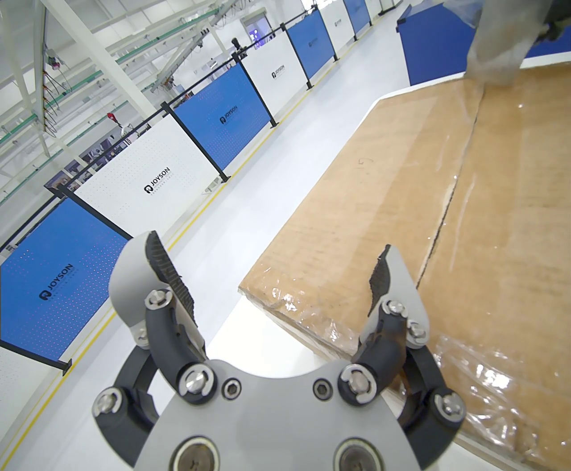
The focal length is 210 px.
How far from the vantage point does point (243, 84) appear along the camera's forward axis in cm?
286.7

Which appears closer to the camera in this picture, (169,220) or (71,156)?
(169,220)

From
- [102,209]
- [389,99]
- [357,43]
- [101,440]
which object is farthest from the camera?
[357,43]

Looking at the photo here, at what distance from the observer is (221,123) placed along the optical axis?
2799 mm

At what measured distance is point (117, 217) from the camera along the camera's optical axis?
2.28m

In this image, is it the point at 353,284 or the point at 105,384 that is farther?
the point at 105,384

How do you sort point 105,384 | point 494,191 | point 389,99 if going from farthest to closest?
point 105,384, point 389,99, point 494,191

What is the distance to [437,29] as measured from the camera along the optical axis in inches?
26.59

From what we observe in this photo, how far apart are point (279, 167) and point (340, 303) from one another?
2.27 metres

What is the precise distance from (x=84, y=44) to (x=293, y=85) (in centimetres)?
277.1

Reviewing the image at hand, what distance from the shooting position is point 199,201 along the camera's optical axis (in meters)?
3.05

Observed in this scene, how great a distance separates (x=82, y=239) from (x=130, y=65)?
25.040ft

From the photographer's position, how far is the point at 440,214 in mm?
318

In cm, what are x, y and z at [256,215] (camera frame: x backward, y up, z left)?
(-197.5, 23.3, 19.1)

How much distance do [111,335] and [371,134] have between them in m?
2.62

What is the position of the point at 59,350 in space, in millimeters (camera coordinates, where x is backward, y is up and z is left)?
(-1997, -1112, 2217)

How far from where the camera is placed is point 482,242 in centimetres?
26.3

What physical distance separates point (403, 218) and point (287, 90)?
152.89 inches

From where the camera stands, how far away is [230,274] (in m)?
1.62

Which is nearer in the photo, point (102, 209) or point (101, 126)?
point (102, 209)

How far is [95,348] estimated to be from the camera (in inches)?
77.86

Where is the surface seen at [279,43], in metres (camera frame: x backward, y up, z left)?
(-3.162, 3.049, -0.021)

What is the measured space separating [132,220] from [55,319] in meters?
1.23
